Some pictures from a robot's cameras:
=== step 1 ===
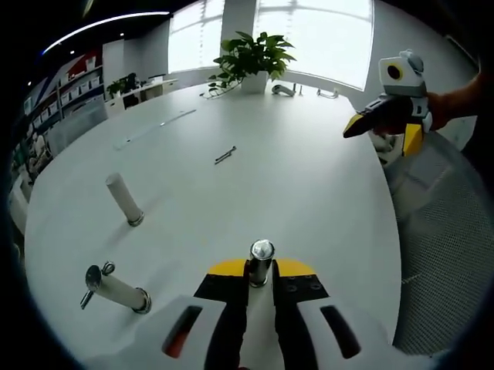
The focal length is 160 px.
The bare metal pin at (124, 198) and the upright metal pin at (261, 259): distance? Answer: 15.1 cm.
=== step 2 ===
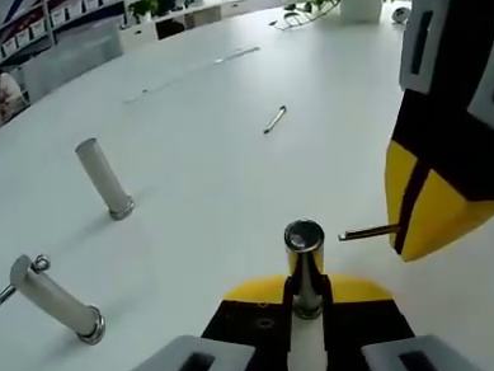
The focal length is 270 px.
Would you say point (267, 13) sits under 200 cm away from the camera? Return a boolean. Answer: True
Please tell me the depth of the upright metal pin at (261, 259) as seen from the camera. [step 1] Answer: 9.1 cm.
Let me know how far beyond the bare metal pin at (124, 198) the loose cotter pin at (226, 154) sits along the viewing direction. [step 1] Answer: 14.0 cm.
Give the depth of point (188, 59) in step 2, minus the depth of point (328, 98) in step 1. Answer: -45.7 cm.
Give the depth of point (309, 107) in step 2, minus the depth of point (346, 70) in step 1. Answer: -124.4 cm.
